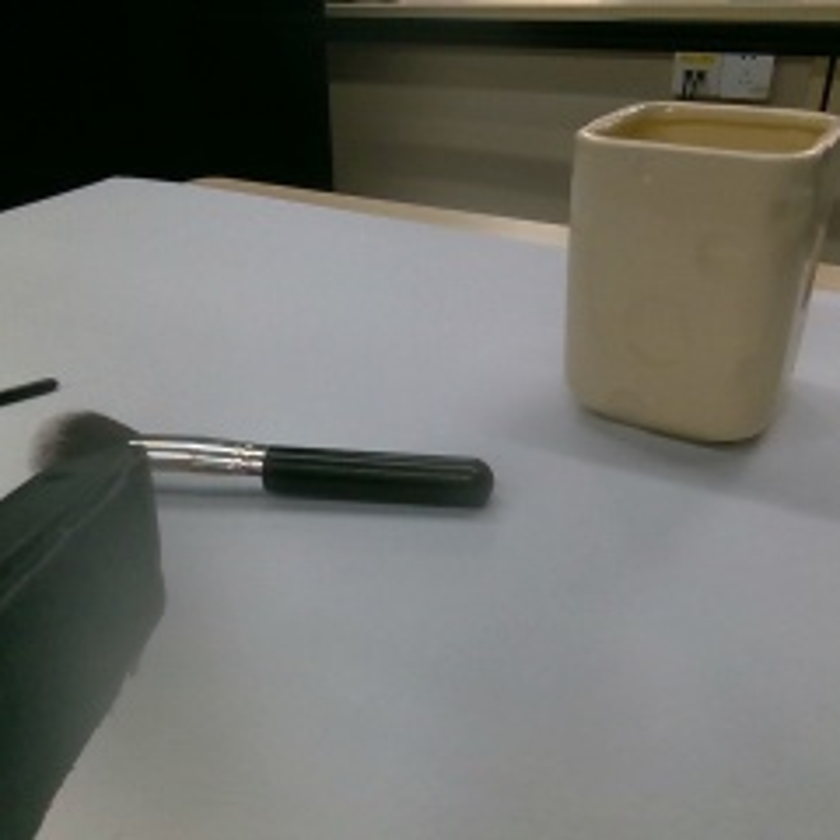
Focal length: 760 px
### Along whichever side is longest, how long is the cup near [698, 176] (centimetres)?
Around 13.1 cm.

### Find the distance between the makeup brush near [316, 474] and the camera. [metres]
Around 0.263 m.

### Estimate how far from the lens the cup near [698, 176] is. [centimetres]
Around 23.7 cm.

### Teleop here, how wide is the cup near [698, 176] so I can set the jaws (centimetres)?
Around 8.2 cm.

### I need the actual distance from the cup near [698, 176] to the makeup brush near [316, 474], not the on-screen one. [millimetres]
Around 158 mm.

